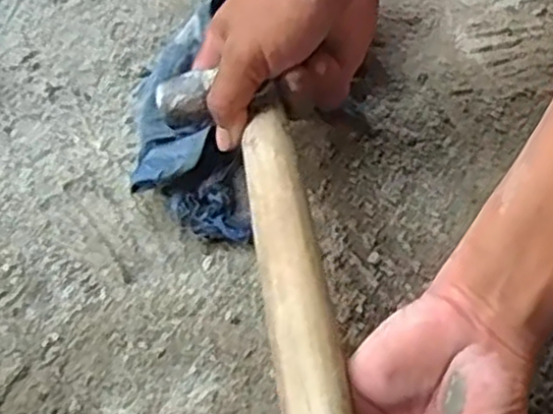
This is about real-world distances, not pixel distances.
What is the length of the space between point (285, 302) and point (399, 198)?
0.418 feet

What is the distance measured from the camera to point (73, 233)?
0.434 m

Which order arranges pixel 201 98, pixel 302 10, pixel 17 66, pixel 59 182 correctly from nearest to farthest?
pixel 302 10
pixel 201 98
pixel 59 182
pixel 17 66

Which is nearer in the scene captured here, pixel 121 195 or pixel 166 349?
pixel 166 349

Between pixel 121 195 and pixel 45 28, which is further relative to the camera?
pixel 45 28

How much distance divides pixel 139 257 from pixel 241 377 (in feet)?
0.307

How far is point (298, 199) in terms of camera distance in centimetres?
37.6

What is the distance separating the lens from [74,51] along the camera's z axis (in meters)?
0.514

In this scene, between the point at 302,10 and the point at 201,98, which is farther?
the point at 201,98

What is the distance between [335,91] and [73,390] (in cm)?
20.9

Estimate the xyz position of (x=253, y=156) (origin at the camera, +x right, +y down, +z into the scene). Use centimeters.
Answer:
(-1.2, -2.7, 39.4)

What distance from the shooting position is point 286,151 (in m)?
0.389

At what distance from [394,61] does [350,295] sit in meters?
0.186

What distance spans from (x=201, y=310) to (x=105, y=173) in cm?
11.1

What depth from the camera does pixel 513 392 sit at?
12.85 inches

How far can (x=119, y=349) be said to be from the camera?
397 millimetres

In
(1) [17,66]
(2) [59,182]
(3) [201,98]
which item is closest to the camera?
(3) [201,98]

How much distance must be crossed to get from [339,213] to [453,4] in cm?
21.6

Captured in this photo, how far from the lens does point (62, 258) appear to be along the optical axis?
425mm

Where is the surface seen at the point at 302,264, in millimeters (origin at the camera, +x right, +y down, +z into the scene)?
(13, 28, 362)

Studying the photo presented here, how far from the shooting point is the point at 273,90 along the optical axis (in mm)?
402

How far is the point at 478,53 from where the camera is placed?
520 mm

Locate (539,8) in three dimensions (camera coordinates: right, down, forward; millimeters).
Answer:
(200, -151, 554)
